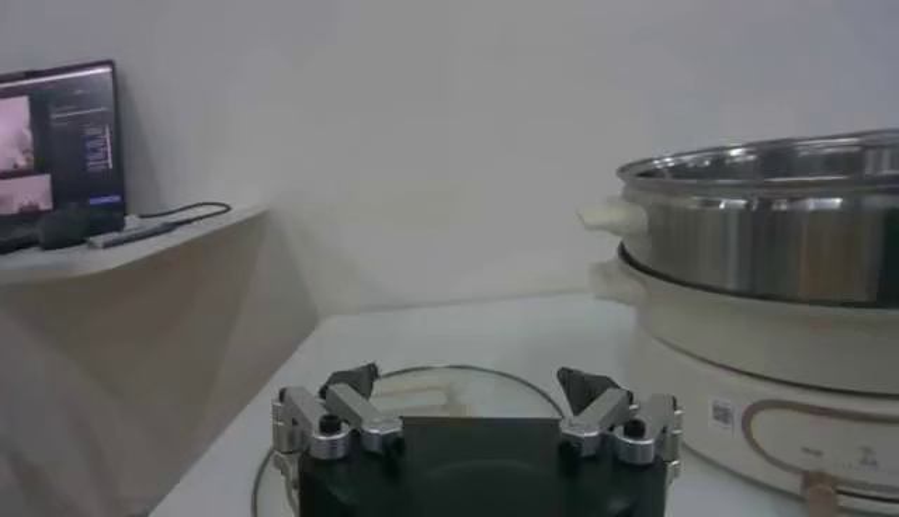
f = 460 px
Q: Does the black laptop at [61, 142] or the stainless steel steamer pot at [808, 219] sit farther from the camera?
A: The black laptop
